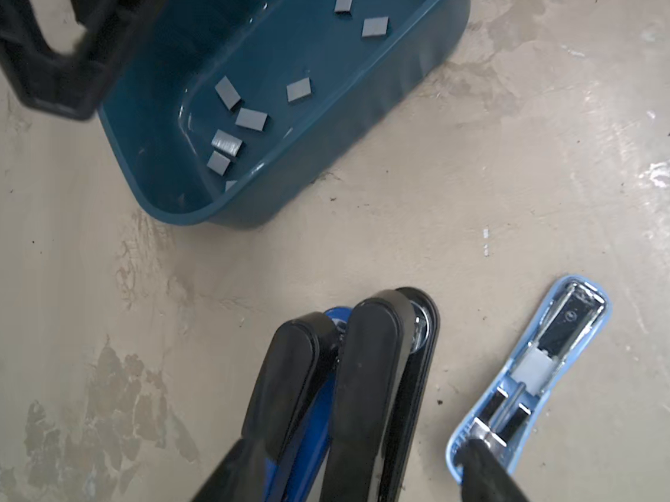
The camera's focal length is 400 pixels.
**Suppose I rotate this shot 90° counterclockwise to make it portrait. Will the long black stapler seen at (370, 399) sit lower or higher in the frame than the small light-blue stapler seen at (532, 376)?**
lower

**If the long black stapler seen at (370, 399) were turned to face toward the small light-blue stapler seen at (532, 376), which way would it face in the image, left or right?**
right

